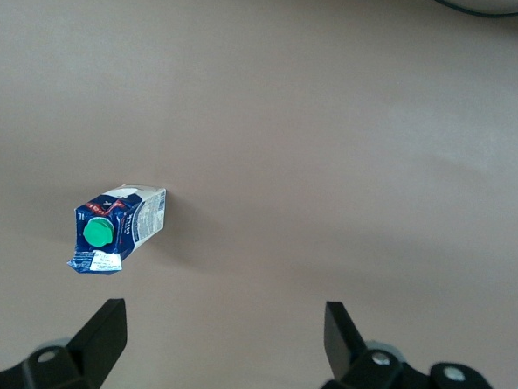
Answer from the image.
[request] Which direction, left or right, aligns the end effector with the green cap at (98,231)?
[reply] Left.
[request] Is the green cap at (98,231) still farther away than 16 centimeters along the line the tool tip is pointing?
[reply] Yep.
